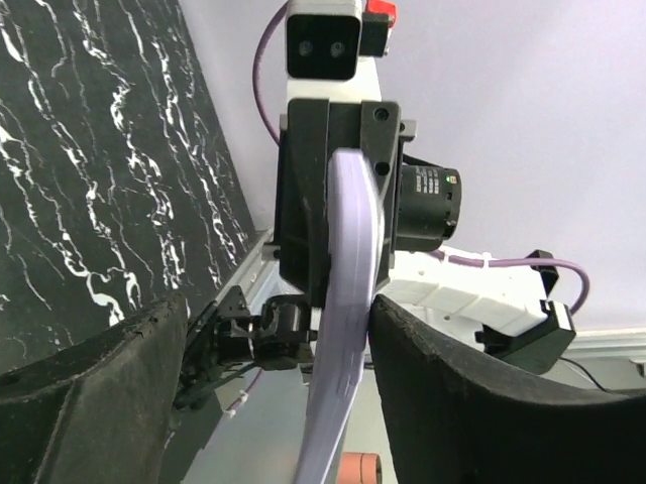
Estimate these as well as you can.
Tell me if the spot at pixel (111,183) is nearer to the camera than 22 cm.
no

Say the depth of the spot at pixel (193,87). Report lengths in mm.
637 mm.

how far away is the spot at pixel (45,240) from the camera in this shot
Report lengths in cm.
35.2 cm from the camera.

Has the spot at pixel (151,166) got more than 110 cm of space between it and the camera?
no

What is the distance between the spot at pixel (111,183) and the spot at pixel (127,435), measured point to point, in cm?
Looks like 40.9 cm.

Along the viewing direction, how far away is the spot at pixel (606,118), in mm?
Approximately 656 mm.

